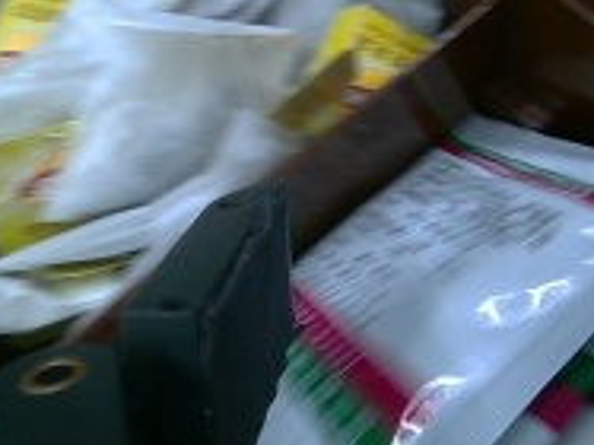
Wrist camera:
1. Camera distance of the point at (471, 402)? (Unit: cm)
10.4 cm
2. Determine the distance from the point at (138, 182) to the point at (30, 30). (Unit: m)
0.042 m
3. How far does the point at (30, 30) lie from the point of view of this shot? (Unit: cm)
15.0 cm
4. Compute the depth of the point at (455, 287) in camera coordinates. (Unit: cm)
11.3 cm
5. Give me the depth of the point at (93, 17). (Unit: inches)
5.3 in
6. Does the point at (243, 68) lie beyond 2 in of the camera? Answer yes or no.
yes
